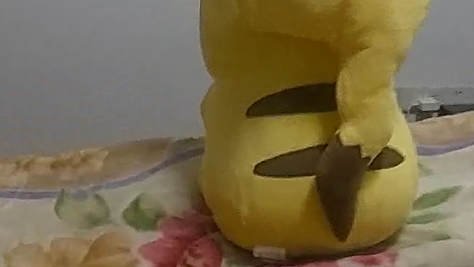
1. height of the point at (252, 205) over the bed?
6.2 cm
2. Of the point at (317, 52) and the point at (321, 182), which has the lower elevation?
The point at (321, 182)
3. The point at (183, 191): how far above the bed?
0.0 cm
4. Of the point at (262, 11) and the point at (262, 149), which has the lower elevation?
The point at (262, 149)
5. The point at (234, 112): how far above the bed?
12.9 cm
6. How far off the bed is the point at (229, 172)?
7.9 cm
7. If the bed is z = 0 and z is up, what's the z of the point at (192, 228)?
0.0 cm
